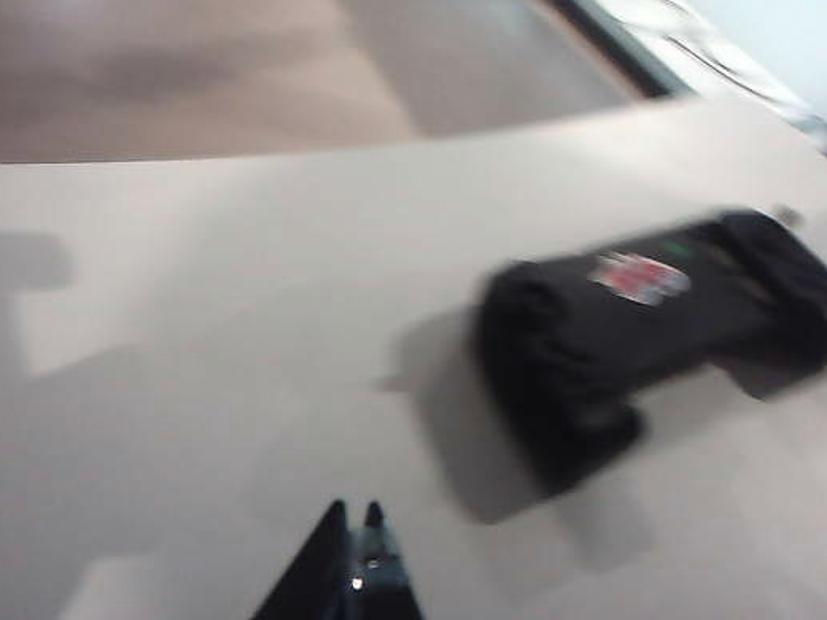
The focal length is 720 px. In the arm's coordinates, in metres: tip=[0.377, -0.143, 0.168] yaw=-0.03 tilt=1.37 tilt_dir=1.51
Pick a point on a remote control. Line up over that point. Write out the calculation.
Remote control: at (665, 317)
Where the gripper would land: below the image
Error right in the image ≈ 0.161 m
Error up in the image ≈ 0.220 m
Image right, in the arm's axes = (cos(yaw), sin(yaw)) = (cos(-0.03), sin(-0.03)) = (1.000, -0.030)
Image up, in the arm's axes = (-sin(yaw), cos(yaw)) = (0.030, 1.000)
Move = error right × image right + error up × image up = 0.161 × (1.000, -0.030) + 0.220 × (0.030, 1.000) = (0.168, 0.215) m
Goal = tip + move = (0.377, -0.143) + (0.168, 0.215) = (0.545, 0.072) m
Length of the move = √(0.168² + 0.215²) = 0.273 m
Lined up to begin with (within 0.02 m)? 0.273 ≥ 0.02, so no
